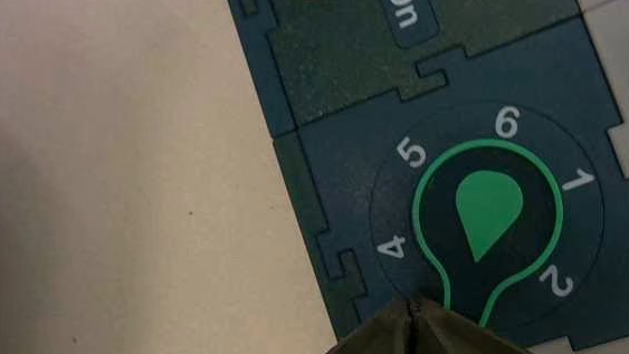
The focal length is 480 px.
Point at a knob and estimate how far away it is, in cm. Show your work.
Location: (486, 213)
Edge pixels: (434, 268), (540, 158)
Apparent size = √((540 - 434)² + (268 - 158)²) = 153 px
True size ≈ 4.5 cm
Depth = focal length · true size / apparent size = 480 · 4.5 / 153 = 14.1 cm
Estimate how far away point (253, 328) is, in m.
0.260
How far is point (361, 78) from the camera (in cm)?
16.0
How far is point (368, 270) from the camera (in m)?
0.159
